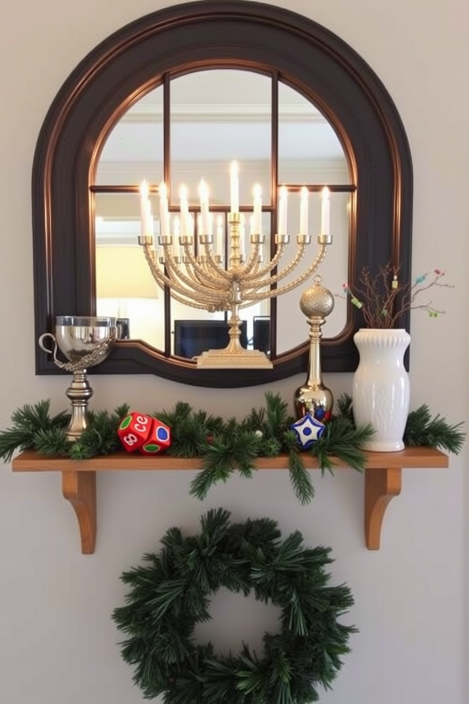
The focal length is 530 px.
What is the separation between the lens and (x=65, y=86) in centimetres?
90

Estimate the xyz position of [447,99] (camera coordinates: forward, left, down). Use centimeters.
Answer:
(93, -37, -44)

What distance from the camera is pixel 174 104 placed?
3.08 feet

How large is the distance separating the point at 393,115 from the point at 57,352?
2.32ft

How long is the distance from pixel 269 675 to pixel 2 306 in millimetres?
761

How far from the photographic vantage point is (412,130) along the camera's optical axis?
0.93 metres

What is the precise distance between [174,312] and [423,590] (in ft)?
2.25

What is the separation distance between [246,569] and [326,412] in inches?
12.0

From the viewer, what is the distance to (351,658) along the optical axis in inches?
38.0

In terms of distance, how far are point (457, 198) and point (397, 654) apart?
2.73 ft

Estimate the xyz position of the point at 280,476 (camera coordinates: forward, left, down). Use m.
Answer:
(0.96, -0.08, 0.23)

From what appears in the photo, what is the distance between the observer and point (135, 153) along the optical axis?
94cm

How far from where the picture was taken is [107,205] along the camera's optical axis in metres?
0.94

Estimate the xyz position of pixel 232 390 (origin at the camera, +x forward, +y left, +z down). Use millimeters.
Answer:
(939, 3, 69)

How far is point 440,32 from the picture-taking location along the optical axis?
36.4 inches

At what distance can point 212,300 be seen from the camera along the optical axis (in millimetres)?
919

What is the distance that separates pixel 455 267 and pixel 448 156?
19cm

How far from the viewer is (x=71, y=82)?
35.4 inches
